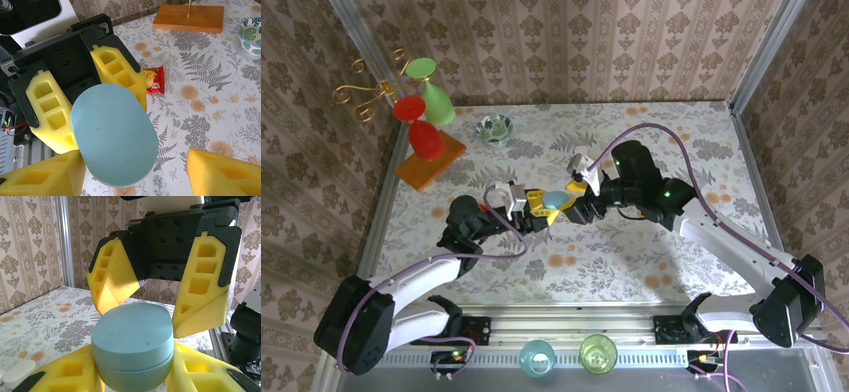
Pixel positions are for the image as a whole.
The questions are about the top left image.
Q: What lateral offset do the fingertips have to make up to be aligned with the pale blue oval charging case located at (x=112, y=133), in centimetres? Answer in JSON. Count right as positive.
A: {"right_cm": -1.2}
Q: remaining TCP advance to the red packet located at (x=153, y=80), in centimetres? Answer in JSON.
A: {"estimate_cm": 32.6}
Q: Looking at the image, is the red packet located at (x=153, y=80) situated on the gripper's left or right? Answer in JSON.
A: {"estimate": "right"}
